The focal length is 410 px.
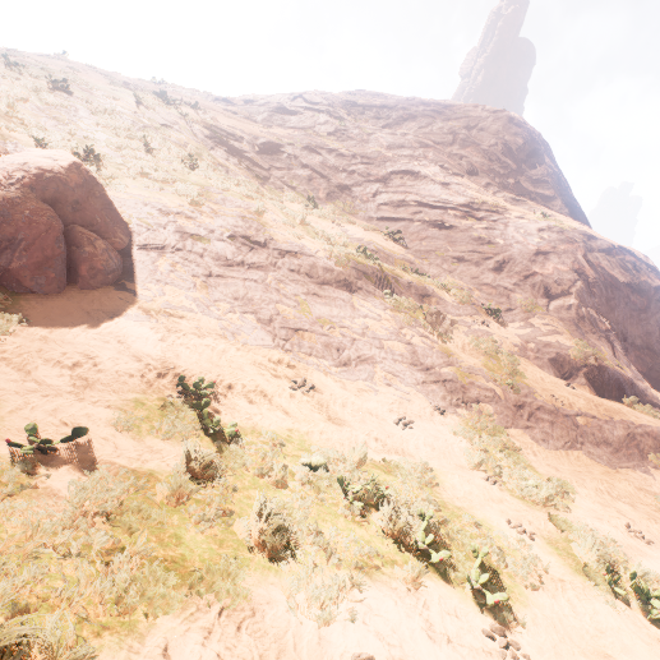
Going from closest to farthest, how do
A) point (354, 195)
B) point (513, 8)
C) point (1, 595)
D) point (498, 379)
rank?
point (1, 595)
point (498, 379)
point (354, 195)
point (513, 8)

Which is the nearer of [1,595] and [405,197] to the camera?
[1,595]

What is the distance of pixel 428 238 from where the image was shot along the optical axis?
71.6 ft

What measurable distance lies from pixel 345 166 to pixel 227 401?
2251 centimetres

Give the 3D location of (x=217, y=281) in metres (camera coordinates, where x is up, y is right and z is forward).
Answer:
(1.36, -3.17, 11.81)

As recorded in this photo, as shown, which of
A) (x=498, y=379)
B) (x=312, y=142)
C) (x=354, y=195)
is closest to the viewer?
(x=498, y=379)

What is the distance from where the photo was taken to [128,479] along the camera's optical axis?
5.30 meters

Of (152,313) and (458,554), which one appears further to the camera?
(152,313)

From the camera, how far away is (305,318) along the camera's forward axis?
12225mm

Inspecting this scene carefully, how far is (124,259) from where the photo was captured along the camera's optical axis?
11012 millimetres

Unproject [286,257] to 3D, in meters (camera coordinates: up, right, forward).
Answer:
(2.40, -1.41, 13.78)

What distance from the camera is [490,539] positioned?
6698 millimetres

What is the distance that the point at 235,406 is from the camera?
318 inches

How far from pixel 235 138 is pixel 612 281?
76.2 ft

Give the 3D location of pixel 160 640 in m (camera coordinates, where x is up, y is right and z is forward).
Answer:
(-2.45, -1.33, 3.17)

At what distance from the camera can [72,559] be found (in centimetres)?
369

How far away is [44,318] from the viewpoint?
8.42 metres

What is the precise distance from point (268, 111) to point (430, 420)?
30220 mm

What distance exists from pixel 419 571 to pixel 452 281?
15.2 m

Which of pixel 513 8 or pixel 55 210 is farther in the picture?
pixel 513 8

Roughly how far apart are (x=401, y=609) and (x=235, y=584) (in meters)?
2.01

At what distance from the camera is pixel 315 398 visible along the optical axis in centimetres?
963

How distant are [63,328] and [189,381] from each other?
2.69 meters
